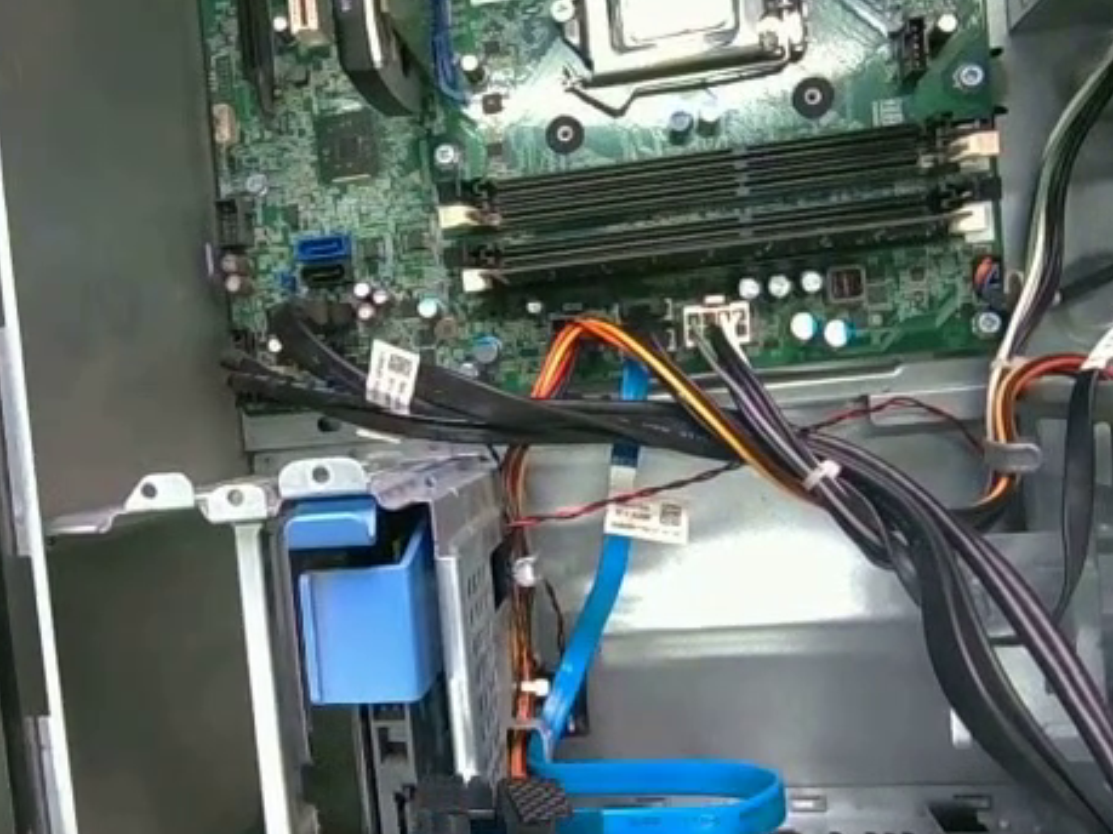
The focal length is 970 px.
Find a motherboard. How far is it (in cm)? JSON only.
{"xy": [658, 93], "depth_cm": 30.0}
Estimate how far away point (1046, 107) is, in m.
0.284
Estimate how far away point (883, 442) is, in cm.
30.3
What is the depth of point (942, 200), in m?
0.272
